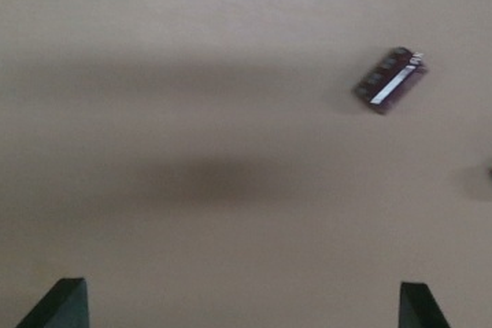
the small dark purple block distance from lens - 16 inches
the small dark purple block size along longest axis - 2 inches
